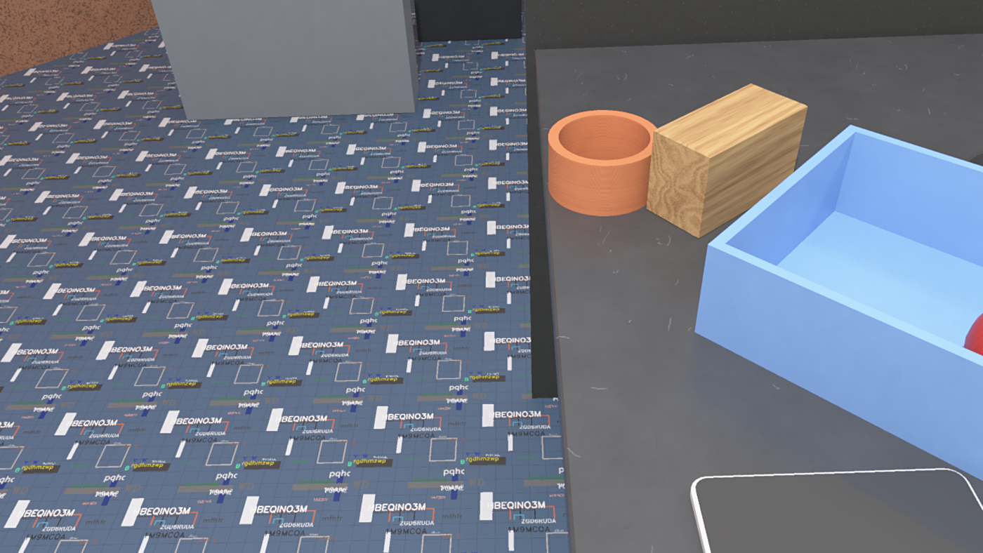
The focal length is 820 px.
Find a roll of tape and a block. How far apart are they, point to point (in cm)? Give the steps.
Roll of tape: pixel (600, 177), depth ≈ 65.5 cm
Block: pixel (723, 158), depth ≈ 61.3 cm
Difference across the image ≈ 8.6 cm
Depth difference = 65.5 - 61.3 = 4.2 cm
Total distance = √(difference across the image² + depth difference²) = √(8.6² + 4.2²) = 9.6 cm
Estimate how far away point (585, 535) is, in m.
0.45
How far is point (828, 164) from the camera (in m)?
0.60
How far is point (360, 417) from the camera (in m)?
1.33
